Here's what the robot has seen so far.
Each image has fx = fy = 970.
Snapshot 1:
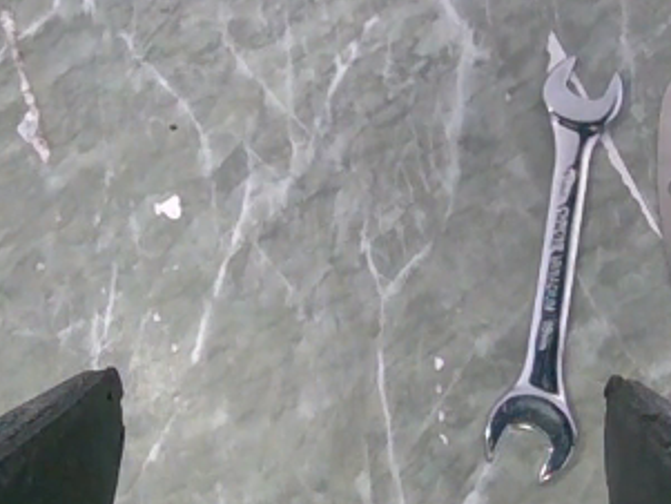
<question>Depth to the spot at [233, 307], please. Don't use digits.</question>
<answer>forty-one centimetres</answer>
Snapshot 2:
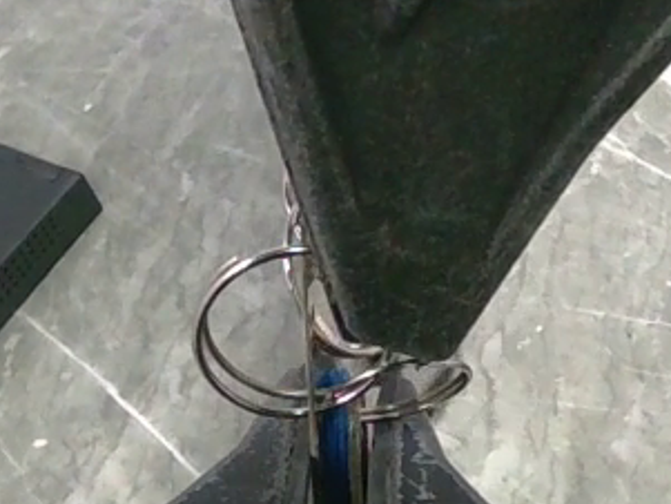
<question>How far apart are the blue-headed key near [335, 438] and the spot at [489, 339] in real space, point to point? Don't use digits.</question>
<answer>twenty-seven centimetres</answer>
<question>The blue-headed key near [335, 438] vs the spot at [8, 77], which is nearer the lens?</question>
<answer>the blue-headed key near [335, 438]</answer>
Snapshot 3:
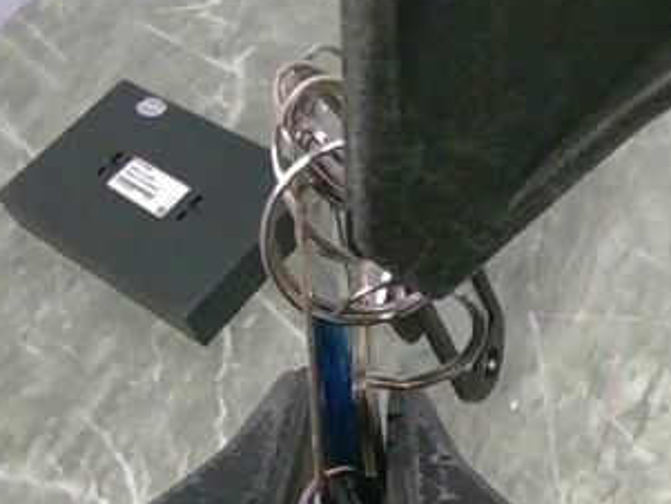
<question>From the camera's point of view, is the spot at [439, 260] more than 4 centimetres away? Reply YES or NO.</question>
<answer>YES</answer>
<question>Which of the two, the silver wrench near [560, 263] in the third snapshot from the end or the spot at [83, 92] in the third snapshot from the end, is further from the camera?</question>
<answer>the spot at [83, 92] in the third snapshot from the end</answer>
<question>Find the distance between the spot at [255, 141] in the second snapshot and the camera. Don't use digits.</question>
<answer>forty-seven centimetres</answer>
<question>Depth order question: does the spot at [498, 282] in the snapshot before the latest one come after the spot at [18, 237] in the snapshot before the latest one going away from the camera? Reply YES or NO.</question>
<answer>NO</answer>
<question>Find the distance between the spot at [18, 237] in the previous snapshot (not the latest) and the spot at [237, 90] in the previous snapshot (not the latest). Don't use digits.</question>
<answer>fourteen centimetres</answer>
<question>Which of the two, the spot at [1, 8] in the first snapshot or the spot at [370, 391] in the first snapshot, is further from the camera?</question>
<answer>the spot at [1, 8] in the first snapshot</answer>
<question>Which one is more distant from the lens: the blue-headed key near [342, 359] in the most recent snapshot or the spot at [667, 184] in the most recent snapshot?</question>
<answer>the spot at [667, 184] in the most recent snapshot</answer>
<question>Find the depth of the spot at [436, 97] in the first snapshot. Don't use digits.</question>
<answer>forty-one centimetres</answer>
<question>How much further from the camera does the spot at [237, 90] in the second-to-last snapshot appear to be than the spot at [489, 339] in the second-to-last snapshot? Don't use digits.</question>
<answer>twelve centimetres</answer>
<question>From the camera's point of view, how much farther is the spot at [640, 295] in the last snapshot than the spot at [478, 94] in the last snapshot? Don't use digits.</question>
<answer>thirty-three centimetres</answer>
